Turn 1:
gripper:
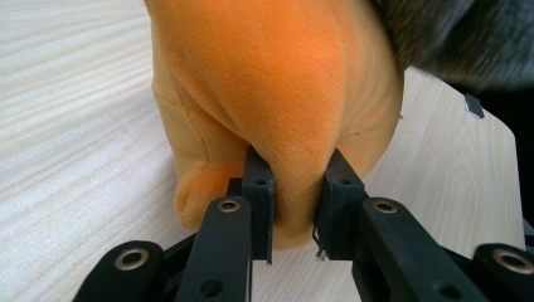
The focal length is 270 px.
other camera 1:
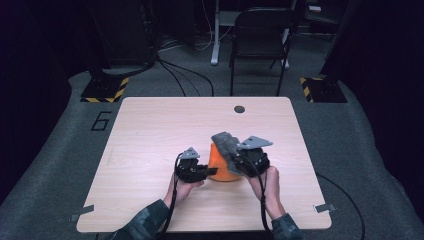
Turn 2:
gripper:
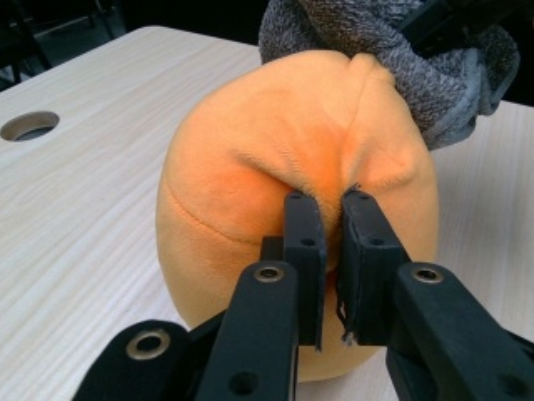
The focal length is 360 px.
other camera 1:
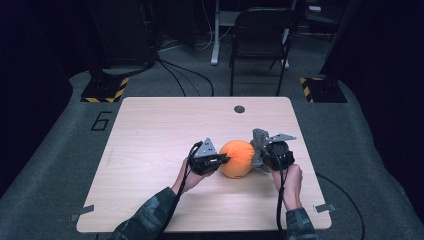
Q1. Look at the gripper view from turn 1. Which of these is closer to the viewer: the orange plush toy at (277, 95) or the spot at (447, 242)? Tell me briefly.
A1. The nearer one is the orange plush toy at (277, 95).

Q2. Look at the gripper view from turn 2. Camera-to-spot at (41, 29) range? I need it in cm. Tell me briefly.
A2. Looks like 215.6 cm.

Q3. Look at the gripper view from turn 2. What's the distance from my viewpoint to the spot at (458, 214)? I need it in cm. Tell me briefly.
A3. It's about 24.7 cm away.

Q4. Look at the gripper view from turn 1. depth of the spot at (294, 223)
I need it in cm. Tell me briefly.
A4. That's 9.2 cm.

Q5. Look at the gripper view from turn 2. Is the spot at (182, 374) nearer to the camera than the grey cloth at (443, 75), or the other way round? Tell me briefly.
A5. The spot at (182, 374), by the look of it.

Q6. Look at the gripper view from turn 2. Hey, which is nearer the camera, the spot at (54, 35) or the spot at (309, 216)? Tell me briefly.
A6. The spot at (309, 216) sits closer.

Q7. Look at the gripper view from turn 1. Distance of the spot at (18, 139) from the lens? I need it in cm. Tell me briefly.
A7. Somewhere near 13.9 cm.

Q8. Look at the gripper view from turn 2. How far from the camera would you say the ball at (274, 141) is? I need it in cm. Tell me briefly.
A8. The camera is 10.7 cm from the ball at (274, 141).

